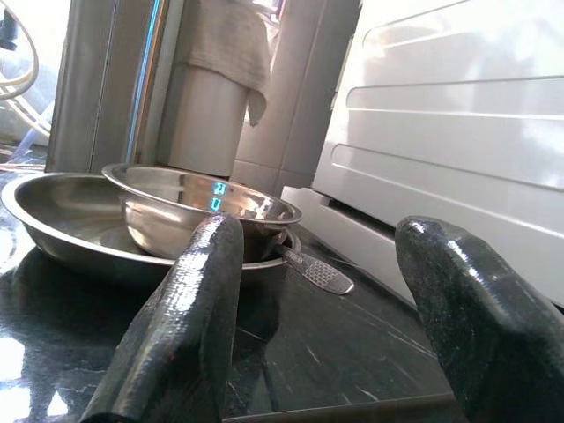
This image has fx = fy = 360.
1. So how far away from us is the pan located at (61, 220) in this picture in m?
0.240
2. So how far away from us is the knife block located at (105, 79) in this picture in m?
0.339
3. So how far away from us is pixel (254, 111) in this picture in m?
0.507
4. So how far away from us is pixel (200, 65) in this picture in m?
0.461
